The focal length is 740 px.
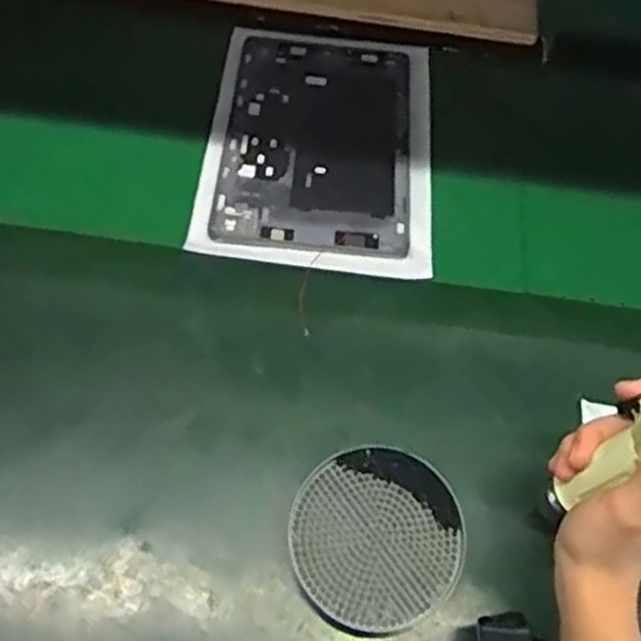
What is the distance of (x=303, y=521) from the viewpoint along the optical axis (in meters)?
0.50

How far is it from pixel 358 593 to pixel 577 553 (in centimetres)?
14.4

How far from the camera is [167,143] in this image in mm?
654

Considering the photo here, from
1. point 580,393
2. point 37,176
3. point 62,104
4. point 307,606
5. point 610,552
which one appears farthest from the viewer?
point 62,104

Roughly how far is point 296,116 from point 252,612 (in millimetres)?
428

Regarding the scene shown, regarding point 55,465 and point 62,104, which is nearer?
point 55,465

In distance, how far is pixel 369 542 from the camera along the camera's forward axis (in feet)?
1.64

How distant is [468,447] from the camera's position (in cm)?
52.8

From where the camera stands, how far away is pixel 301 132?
2.224ft

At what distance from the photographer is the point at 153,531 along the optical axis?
1.638 feet

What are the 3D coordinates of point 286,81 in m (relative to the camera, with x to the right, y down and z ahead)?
(-0.033, -0.231, 0.709)

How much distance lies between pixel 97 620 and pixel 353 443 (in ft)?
0.63

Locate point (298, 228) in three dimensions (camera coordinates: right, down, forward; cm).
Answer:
(-1.8, -7.7, 61.7)

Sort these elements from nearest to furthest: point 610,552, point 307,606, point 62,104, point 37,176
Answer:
point 610,552
point 307,606
point 37,176
point 62,104

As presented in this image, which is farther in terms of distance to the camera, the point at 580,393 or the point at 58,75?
the point at 58,75

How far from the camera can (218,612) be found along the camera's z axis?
47.7cm

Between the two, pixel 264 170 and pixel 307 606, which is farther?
pixel 264 170

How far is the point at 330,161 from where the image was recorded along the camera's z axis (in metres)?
0.66

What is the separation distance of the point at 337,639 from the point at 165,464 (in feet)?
0.52

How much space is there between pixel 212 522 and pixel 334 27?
0.51m

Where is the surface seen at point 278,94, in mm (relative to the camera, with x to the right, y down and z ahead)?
(-40, -216, 699)

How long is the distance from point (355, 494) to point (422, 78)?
1.379 ft

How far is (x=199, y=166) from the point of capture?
645mm
